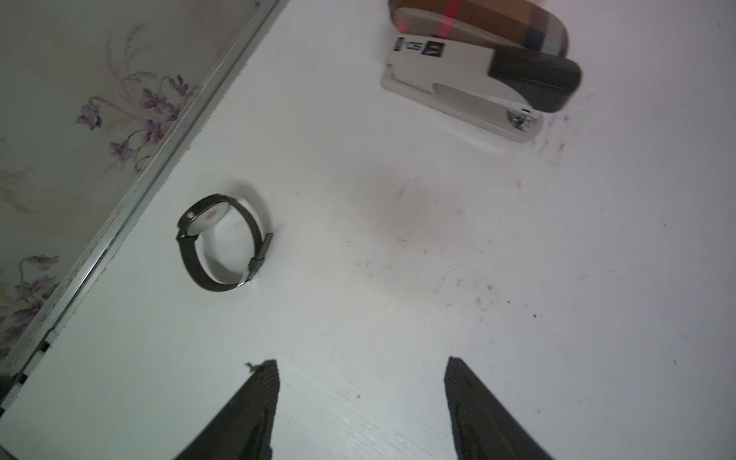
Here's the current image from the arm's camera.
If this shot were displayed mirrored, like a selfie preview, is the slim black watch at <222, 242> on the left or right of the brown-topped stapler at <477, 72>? Right.
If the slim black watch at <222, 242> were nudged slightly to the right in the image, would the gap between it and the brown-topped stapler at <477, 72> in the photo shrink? Yes.
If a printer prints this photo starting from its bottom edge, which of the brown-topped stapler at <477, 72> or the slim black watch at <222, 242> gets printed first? The slim black watch.
